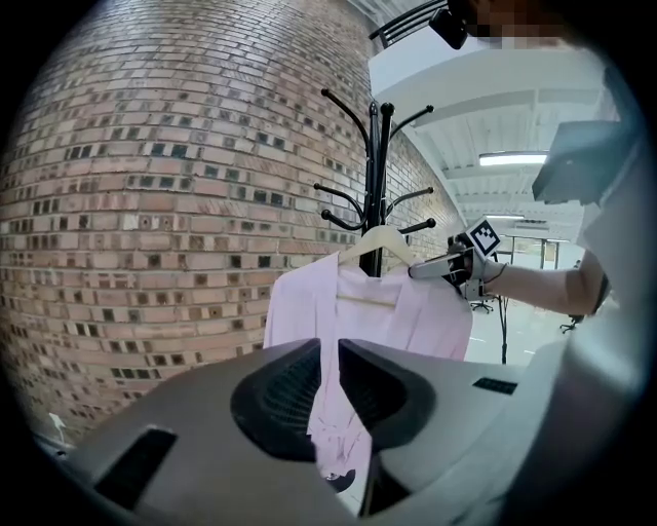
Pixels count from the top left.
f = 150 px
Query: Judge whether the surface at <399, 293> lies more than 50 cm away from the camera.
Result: no
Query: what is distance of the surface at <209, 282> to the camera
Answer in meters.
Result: 0.427 m
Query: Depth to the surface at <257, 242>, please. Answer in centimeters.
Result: 51.6 cm
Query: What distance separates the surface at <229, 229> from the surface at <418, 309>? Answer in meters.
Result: 0.569 m
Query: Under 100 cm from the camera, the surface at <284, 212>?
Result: yes
